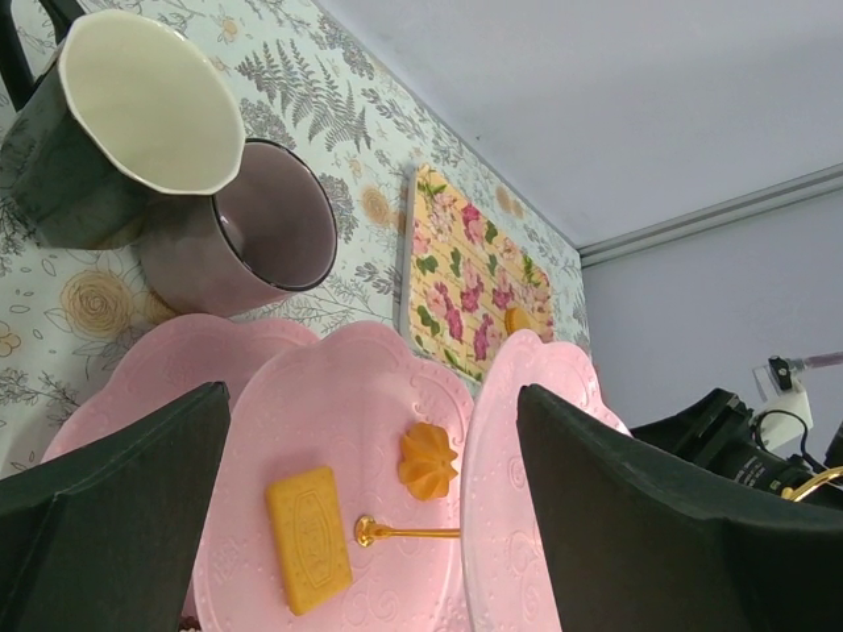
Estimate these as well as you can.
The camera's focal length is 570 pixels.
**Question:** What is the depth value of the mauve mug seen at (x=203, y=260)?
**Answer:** The depth of the mauve mug seen at (x=203, y=260) is 0.298 metres.

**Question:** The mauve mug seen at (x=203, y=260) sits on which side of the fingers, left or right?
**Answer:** Relative to my fingers, the mauve mug seen at (x=203, y=260) is on my left.

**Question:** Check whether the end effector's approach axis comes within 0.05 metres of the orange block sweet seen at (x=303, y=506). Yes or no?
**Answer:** No.

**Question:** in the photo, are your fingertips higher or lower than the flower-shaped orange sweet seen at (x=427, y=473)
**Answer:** The fingertips are higher in the photo.

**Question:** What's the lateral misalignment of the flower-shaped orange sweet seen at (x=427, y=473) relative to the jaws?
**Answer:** Seen from the wrist camera, the flower-shaped orange sweet seen at (x=427, y=473) is offset from the fingertips by 0.026 metres to the right.

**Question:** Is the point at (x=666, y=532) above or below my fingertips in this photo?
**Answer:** The point at (x=666, y=532) appears below the fingertips in the photo.

